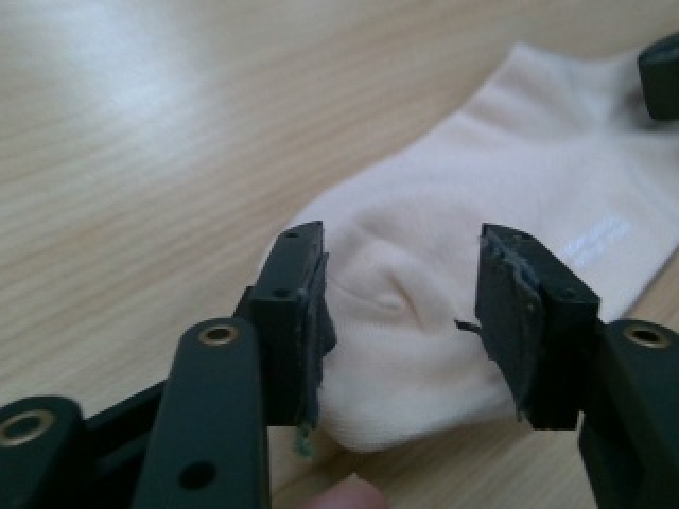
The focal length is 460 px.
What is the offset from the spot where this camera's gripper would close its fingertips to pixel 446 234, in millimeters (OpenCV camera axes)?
(15, -13, 9)

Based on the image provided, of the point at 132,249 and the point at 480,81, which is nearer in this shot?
the point at 132,249

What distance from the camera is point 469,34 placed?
208 mm

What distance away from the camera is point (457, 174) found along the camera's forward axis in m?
0.145

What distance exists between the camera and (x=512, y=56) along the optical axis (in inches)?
7.07

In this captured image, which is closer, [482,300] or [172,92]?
[482,300]

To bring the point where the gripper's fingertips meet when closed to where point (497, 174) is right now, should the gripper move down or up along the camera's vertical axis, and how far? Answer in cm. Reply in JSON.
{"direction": "up", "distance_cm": 3.3}

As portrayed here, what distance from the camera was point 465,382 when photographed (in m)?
0.095

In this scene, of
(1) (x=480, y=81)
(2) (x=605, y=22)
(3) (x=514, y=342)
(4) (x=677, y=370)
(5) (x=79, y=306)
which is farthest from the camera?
(2) (x=605, y=22)

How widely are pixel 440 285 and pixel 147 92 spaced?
12.6 centimetres

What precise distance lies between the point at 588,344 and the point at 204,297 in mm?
90

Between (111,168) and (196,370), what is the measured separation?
0.341ft

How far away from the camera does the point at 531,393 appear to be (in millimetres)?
74

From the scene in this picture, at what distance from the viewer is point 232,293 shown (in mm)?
123

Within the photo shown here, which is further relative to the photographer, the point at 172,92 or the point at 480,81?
the point at 480,81

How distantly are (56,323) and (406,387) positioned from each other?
0.086 meters

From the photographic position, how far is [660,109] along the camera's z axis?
15.7 cm

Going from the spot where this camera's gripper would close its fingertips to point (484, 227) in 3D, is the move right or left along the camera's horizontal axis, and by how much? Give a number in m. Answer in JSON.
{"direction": "right", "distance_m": 0.017}

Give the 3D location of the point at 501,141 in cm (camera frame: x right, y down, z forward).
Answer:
(5.8, -4.1, 16.3)

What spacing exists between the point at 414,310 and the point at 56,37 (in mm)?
174

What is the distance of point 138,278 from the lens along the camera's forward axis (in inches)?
4.85

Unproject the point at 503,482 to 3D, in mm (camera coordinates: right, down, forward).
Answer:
(37, 51, 102)

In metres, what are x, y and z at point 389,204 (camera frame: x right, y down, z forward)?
(0.014, -0.014, 0.127)

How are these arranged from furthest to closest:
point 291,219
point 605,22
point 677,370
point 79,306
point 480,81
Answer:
point 605,22
point 480,81
point 291,219
point 79,306
point 677,370

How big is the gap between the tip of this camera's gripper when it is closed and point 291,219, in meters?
0.042

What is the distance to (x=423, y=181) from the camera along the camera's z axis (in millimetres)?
139

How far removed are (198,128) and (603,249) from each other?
0.134 m
